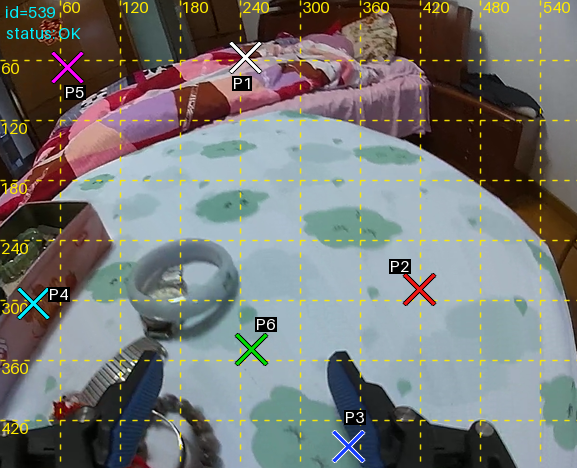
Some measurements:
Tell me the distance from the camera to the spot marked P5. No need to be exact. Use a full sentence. The range from the camera to the spot marked P5 is 205 cm.
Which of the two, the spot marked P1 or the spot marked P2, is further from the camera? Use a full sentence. Seen from the camera, of the spot marked P1 and the spot marked P2 the further one is the spot marked P1.
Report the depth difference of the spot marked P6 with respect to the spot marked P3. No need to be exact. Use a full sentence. The range offset of the spot marked P6 beyond the spot marked P3 is 5 cm.
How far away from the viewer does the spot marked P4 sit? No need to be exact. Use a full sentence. In camera coordinates, the spot marked P4 has a depth of 15 cm.
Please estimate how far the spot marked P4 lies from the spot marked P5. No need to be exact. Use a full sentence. The segment joining the spot marked P4 and the spot marked P5 has a length of 331 cm.
